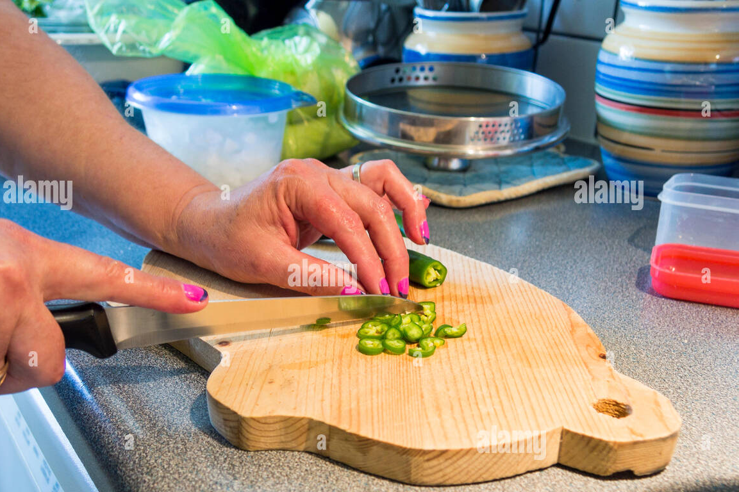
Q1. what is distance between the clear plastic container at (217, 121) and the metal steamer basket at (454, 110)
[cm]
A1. roughly 19.9 centimeters

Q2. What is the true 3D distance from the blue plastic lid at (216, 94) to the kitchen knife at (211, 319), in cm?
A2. The distance is about 28.1 centimeters.

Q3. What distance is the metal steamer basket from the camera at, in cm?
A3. Estimated at 86.3 centimeters.

